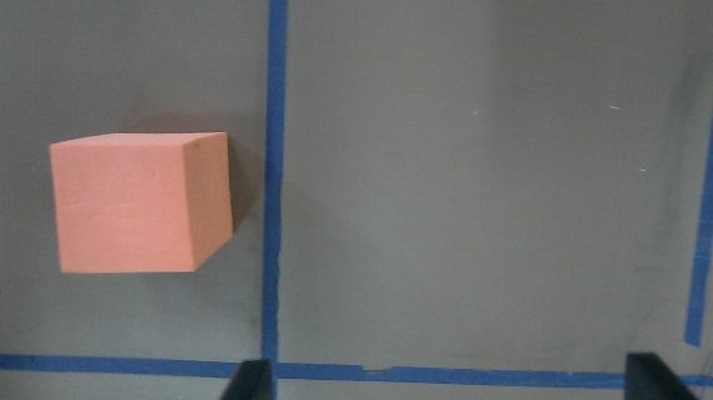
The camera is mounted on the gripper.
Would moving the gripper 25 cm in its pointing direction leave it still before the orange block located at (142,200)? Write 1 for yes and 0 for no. 0
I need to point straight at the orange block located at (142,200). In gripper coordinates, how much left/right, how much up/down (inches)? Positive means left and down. [5.1, -1.2]
